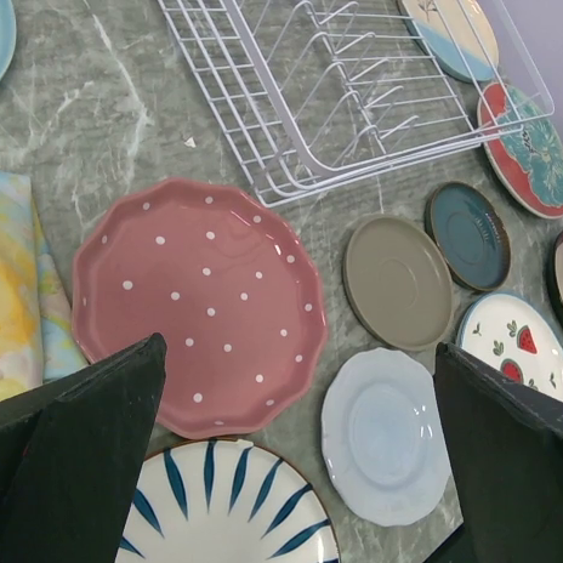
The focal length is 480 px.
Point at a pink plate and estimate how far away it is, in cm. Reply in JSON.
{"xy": [188, 261], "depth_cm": 36.4}
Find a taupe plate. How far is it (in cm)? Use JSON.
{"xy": [396, 272], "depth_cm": 48.8}
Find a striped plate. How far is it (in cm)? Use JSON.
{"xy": [223, 512], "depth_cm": 32.6}
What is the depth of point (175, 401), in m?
0.33
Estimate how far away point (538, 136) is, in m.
0.74
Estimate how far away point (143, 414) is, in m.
0.13
